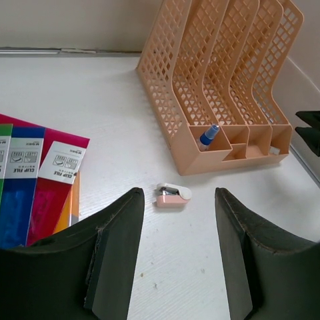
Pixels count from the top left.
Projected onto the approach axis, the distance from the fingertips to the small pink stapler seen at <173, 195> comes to 176 mm.
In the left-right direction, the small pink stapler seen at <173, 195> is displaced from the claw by 23 mm to the left.
